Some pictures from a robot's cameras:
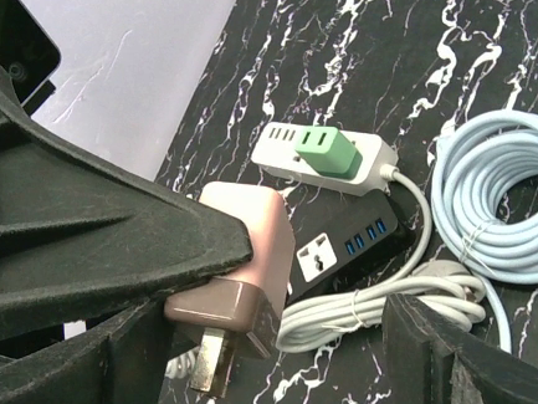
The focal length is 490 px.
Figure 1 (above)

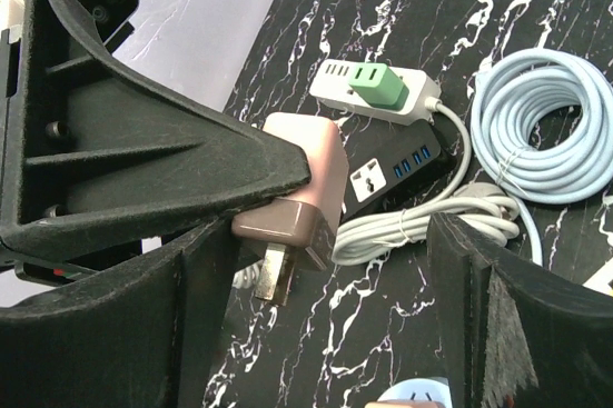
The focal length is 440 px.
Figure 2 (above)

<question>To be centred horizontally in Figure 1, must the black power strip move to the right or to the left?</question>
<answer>Left.</answer>
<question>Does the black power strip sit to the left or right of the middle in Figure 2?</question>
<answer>Right.</answer>
